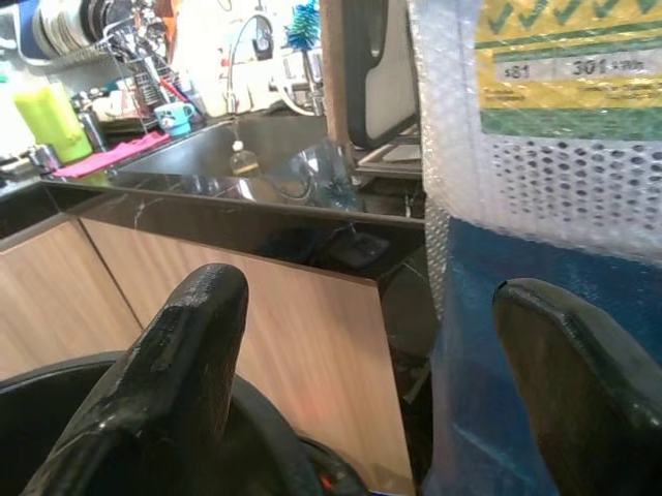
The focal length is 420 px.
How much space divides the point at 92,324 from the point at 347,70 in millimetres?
1291

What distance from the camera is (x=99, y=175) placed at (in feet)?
3.390

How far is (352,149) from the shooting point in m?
0.538

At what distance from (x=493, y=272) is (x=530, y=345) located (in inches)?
8.26

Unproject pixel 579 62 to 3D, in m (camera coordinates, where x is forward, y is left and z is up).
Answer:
(0.176, -0.104, 0.079)

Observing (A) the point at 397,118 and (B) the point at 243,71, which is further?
(B) the point at 243,71

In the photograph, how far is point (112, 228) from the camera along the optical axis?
101.7cm

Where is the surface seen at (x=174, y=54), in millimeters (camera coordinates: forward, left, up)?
(1392, 538, 654)

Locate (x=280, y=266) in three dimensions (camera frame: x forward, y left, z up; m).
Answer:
(0.603, 0.077, -0.025)

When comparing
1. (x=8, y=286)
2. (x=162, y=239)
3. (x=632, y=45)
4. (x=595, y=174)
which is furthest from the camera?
(x=8, y=286)

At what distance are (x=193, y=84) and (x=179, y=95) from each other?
0.069m

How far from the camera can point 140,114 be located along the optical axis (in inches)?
54.82

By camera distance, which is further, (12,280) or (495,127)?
(12,280)

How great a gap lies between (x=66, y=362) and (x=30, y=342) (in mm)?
1236

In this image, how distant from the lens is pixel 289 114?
1159mm

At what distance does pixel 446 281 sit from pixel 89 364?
264mm

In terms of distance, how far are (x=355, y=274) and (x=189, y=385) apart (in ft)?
1.521

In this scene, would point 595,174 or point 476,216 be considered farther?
point 476,216

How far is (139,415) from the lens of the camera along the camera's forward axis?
5.6 cm

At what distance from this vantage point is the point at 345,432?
28.93 inches

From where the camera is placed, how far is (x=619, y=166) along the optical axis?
19.0cm

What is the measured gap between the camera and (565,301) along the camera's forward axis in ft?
0.259

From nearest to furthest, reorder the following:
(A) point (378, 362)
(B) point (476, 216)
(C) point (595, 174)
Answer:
1. (C) point (595, 174)
2. (B) point (476, 216)
3. (A) point (378, 362)
